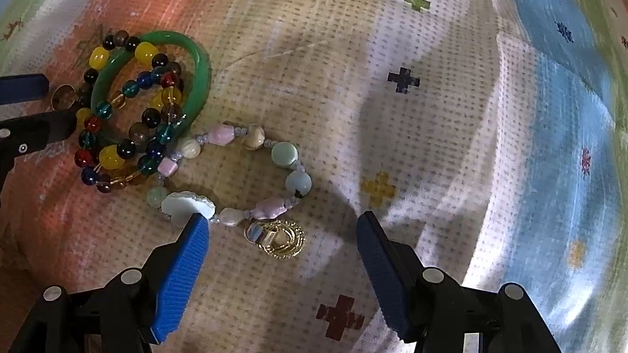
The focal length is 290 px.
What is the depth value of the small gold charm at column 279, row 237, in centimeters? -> ~11.6cm.
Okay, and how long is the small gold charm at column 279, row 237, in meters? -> ~0.024m.
